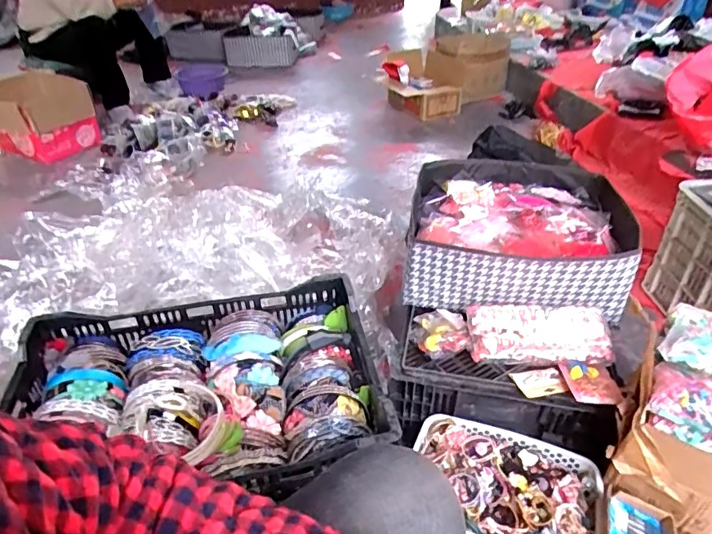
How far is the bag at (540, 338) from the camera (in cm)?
86.2
